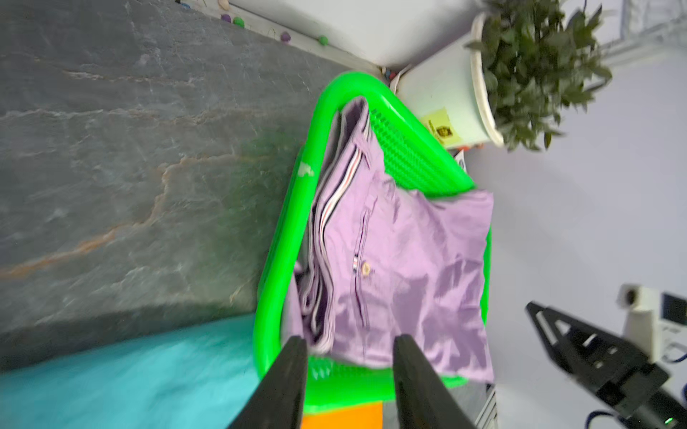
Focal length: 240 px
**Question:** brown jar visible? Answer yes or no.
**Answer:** no

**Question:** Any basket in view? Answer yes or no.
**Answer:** yes

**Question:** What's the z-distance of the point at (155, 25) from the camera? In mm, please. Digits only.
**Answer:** 200

